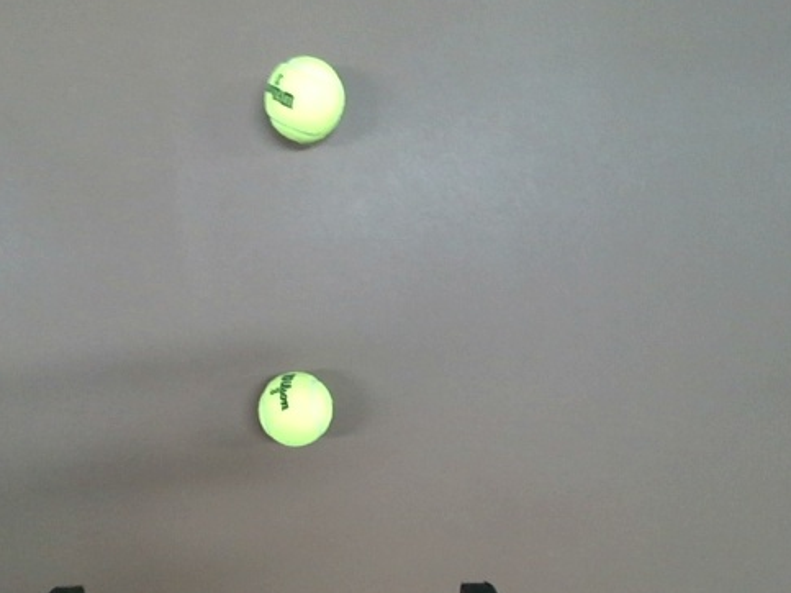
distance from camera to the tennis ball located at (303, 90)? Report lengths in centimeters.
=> Around 52.1 centimeters
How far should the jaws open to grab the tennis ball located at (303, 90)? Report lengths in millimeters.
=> Around 66 millimeters
